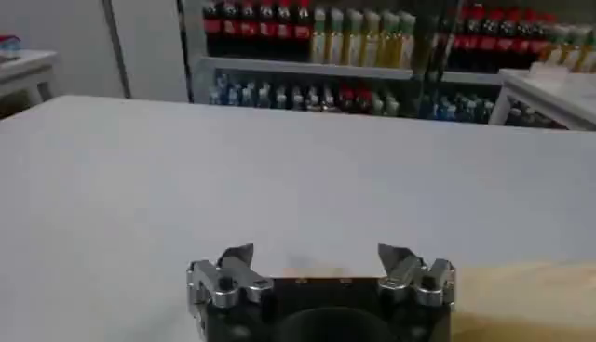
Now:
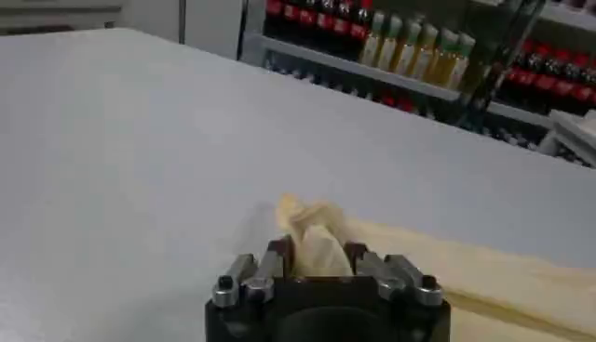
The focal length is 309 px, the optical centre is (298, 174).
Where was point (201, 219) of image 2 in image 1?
hidden
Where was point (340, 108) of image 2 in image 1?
[314, 139]
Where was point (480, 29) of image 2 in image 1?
[419, 5]
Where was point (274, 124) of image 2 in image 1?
[257, 182]
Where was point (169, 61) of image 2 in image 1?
[128, 133]
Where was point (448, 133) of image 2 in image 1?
[421, 136]
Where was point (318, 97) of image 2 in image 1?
[289, 132]
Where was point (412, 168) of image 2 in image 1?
[401, 193]
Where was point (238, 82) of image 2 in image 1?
[206, 138]
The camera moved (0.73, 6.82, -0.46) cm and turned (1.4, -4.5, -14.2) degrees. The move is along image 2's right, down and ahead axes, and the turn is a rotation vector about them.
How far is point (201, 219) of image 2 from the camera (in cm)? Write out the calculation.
In image 1: hidden, so can't triangulate
Depth by eye ≈ 21.9 cm
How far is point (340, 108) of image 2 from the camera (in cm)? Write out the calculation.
In image 1: (314, 139)
Lens distortion: small
Corrected for the turn = (314, 139) rotated by (-1.4, 4.5, 14.2) degrees = (345, 154)
Disparity in y = 154 − 108 = 46 px
Pixels from centre = 154 − 174 = -20 px
Depth = (focal length × move down − pixels from centre × move ahead) / disparity = (309 × 6.82 − (-20) × (-0.46)) / 46 = (2107.38 − 9.2) / 46 = 2098.18 / 46 = 45.6 cm
